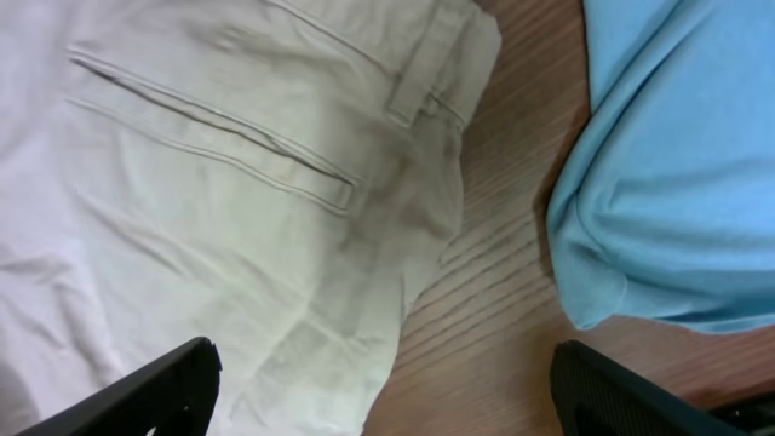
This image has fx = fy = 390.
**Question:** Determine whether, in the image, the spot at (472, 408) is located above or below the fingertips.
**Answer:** below

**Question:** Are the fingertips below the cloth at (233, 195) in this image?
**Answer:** yes

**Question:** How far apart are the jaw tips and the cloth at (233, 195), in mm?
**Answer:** 155 mm

